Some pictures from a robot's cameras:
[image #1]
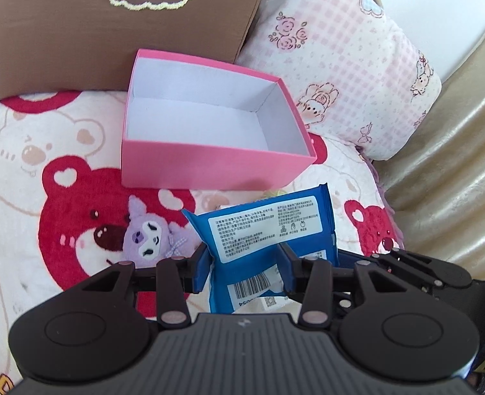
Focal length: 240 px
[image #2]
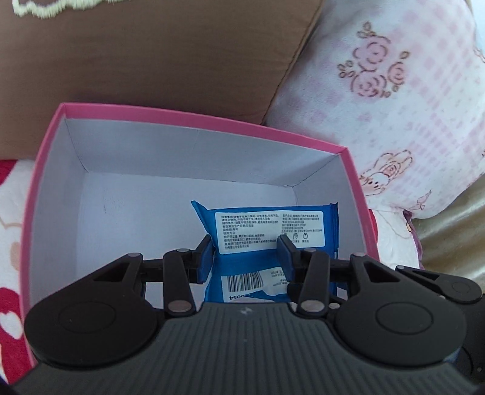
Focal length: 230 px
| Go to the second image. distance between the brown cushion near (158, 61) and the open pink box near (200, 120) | 5.8 cm |
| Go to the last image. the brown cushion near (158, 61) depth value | 13.4 cm |
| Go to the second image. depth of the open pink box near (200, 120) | 17.2 cm |
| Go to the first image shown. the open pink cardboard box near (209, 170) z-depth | 33.1 cm |
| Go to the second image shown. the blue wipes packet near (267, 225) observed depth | 15.5 cm |
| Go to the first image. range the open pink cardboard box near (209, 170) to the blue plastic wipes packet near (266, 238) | 19.6 cm |
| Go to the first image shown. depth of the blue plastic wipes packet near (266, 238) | 15.7 cm |
